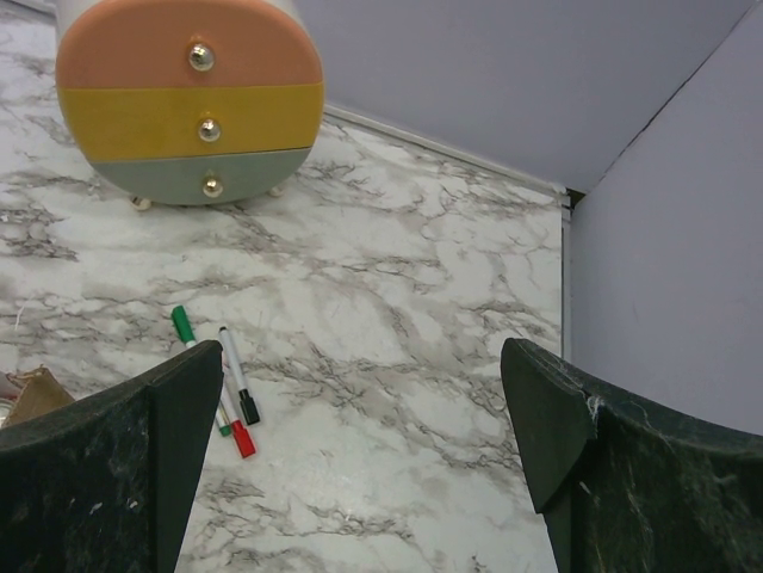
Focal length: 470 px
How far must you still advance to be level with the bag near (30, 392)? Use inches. 2 in.
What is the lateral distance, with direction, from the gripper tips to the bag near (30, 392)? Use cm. Left by 21 cm.
